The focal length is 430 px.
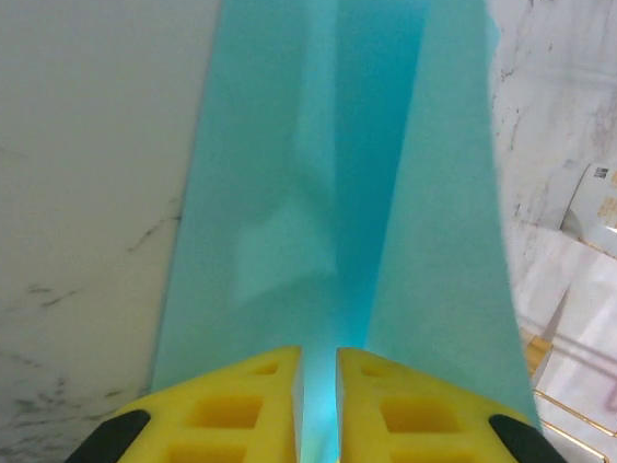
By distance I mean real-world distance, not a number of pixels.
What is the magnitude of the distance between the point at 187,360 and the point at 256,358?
0.047ft

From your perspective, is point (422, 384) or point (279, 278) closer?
point (422, 384)

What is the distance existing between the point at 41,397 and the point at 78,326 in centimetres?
1.2

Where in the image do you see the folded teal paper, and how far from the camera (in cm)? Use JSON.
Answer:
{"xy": [295, 194], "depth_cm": 9.2}

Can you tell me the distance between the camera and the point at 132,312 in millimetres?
72

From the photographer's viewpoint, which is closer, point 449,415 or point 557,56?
point 449,415

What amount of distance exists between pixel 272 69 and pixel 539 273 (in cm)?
36.0

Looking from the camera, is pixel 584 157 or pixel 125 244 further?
pixel 584 157

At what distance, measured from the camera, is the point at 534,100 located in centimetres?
18.2

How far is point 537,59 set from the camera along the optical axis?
16.6 cm

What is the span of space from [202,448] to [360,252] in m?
0.075

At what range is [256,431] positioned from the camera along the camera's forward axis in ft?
0.192

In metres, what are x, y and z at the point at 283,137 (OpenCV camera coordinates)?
(-0.005, -0.018, 0.083)

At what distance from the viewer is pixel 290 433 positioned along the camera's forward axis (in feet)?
0.211

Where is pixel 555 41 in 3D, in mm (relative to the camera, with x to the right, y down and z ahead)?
(101, -78, 173)

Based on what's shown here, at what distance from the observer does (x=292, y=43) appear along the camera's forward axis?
0.250ft

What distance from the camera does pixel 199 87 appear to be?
65 mm

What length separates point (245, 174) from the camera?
0.259ft
